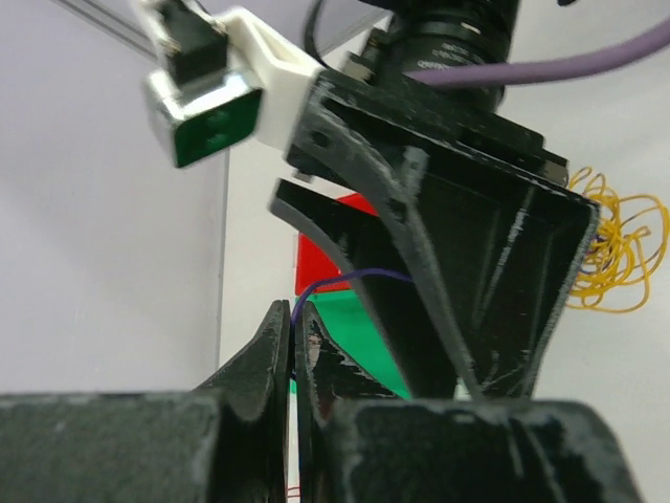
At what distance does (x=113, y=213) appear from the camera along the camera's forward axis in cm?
70.6

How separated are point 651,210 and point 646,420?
0.615 feet

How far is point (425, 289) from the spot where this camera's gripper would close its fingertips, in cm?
4.3

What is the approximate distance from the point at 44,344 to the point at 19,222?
0.564 feet

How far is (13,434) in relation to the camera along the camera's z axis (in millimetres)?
30

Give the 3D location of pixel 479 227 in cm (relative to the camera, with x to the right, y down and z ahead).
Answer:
(4.9, -0.8, 15.7)

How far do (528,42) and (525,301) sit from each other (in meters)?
0.508

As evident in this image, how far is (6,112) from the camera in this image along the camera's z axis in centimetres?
60.6

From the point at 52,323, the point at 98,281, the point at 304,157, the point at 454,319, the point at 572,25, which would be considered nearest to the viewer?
the point at 454,319

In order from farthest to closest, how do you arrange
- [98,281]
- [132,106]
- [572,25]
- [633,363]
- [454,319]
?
[132,106] > [98,281] > [572,25] > [633,363] > [454,319]

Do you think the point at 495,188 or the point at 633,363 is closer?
the point at 495,188

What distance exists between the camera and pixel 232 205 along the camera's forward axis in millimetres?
850

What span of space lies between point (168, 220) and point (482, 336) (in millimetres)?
730

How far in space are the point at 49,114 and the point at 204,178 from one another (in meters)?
0.291

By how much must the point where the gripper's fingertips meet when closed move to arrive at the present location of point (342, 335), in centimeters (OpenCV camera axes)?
(2.3, 9.5, 46.5)

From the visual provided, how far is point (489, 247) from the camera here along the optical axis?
0.514 feet

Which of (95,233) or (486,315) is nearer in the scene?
(486,315)

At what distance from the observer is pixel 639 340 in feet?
1.369

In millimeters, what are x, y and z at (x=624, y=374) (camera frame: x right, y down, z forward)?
(255, 109, 417)

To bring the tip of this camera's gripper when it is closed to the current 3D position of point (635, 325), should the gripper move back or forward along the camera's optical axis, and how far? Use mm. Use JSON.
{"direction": "forward", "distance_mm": 273}

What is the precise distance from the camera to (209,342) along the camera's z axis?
2.632ft

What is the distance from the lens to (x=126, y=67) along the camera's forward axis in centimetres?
78.4

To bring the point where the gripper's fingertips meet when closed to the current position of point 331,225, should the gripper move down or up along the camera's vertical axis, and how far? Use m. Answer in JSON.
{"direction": "up", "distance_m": 0.030}

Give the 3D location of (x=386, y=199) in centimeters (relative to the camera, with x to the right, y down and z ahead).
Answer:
(1.6, -1.7, 14.7)

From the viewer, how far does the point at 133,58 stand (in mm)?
802

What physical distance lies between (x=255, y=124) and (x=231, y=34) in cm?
3.6
